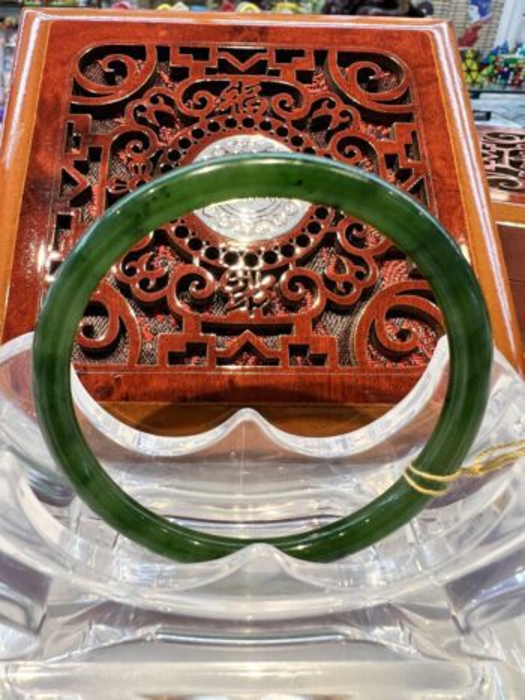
Prompt: What's the camera's distance to the green jade bangle @ (285, 186)? Give it in centimeters. Leave out the unit.
Response: 16.9

Prompt: Would you mind estimating how wide the green jade bangle @ (285, 186) is? Give it in centimeters. Leave out the unit.
Response: 7.3

